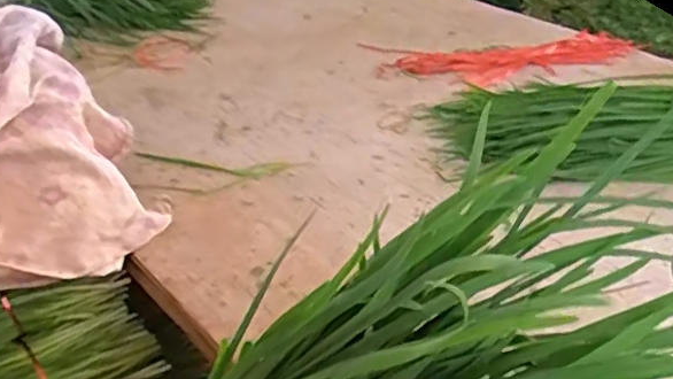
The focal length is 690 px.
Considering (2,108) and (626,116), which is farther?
(626,116)

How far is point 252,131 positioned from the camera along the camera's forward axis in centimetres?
93.3

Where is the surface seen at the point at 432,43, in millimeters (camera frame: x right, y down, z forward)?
(165, -251, 1184)

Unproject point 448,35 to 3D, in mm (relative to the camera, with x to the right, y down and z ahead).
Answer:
(197, -271, 1211)

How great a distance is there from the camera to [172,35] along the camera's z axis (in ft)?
4.104

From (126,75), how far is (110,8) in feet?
0.978

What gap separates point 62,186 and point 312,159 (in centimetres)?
30.0

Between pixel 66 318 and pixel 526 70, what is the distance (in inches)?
30.10

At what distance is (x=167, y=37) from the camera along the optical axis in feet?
4.069

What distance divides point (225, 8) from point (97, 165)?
76.8 cm

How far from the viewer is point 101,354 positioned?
0.720 metres

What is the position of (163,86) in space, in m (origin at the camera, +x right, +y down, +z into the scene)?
(-0.269, -0.160, 1.078)

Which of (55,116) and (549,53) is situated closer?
(55,116)

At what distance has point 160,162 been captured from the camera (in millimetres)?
870

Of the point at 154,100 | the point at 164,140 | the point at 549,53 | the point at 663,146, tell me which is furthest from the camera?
the point at 549,53

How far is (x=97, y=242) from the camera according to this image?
2.219 ft

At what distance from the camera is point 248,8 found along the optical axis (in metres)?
1.377

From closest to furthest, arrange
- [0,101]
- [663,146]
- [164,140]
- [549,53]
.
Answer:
[0,101]
[663,146]
[164,140]
[549,53]

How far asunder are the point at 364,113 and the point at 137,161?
1.025 feet

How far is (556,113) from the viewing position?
863 millimetres

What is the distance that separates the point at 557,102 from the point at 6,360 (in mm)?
692

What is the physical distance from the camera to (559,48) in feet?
3.732

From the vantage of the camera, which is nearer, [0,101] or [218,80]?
[0,101]
